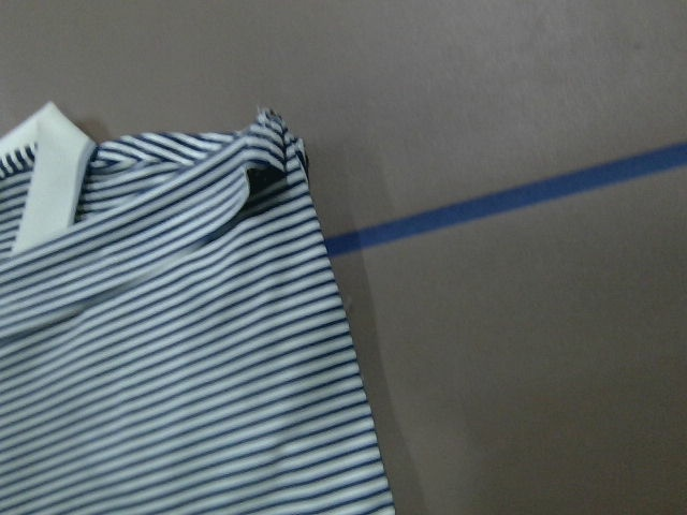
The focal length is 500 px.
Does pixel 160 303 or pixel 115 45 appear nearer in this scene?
pixel 160 303

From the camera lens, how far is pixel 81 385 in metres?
0.266

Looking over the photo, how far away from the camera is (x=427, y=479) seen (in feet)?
0.699

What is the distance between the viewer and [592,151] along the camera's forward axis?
211 millimetres

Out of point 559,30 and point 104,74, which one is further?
point 104,74

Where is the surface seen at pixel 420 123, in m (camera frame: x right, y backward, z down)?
(0.036, -0.235, -0.063)

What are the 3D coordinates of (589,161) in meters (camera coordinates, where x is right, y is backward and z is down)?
(0.104, -0.211, -0.040)

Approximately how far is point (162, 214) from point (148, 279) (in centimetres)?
3.5

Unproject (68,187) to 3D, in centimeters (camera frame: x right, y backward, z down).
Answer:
(-15.7, -28.2, -3.9)

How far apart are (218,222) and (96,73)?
13.7 centimetres

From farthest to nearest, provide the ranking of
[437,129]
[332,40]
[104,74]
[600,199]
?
[104,74], [332,40], [437,129], [600,199]

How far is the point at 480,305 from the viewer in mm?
217

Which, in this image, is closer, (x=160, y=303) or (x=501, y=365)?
(x=501, y=365)

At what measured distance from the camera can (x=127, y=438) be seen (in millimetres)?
254

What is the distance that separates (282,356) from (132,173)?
0.134 m

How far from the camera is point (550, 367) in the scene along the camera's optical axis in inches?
8.08

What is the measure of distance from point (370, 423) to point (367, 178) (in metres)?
0.113

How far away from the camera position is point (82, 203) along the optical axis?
280 mm

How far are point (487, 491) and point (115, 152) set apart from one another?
0.837 ft

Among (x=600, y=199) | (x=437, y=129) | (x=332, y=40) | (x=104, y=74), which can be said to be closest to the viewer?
(x=600, y=199)

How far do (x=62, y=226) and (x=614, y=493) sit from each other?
0.975ft

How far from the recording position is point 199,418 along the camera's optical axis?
0.800 ft

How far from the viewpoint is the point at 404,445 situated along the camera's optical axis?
0.218 meters
